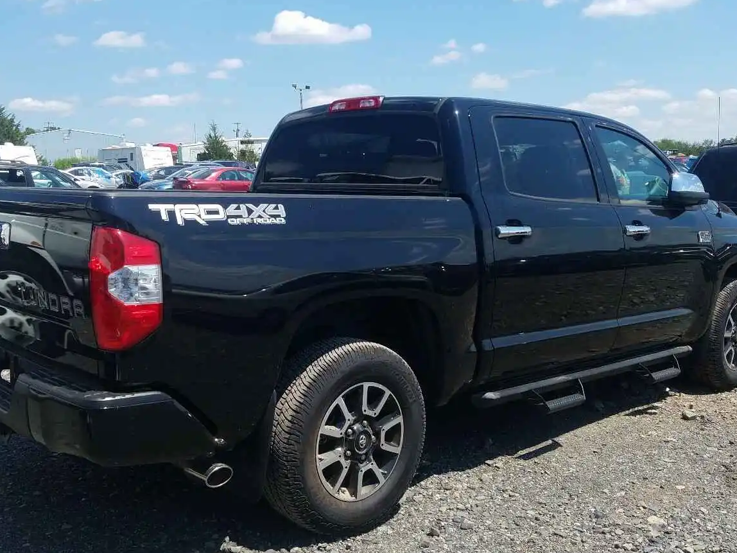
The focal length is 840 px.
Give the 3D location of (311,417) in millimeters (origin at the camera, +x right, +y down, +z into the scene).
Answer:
(-233, 576, 3413)

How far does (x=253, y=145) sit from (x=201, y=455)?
66.3 m

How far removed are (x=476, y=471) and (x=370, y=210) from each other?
170 cm

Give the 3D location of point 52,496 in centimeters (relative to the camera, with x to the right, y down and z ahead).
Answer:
(-153, 106, 400)

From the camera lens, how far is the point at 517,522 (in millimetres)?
3901

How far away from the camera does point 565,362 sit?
186 inches

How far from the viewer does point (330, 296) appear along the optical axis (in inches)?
136

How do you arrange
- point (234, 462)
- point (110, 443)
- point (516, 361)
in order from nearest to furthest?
point (110, 443), point (234, 462), point (516, 361)

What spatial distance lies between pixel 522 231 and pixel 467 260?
1.48 ft

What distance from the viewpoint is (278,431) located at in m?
3.36

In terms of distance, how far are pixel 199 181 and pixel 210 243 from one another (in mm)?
23876

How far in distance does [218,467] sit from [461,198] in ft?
5.80

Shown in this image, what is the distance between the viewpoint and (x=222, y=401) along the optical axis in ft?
10.4

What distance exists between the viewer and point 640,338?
524cm

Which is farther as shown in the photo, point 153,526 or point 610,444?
point 610,444

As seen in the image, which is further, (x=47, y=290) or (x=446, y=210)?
(x=446, y=210)

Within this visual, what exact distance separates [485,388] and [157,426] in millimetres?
1966

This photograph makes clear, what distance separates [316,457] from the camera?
347 cm

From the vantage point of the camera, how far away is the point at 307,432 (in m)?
3.40

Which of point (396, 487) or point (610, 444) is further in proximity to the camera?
point (610, 444)

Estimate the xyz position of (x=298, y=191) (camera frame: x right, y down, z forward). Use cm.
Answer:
(-41, -49, 485)

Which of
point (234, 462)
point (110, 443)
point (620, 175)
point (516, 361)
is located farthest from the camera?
point (620, 175)

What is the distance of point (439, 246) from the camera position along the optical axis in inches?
152
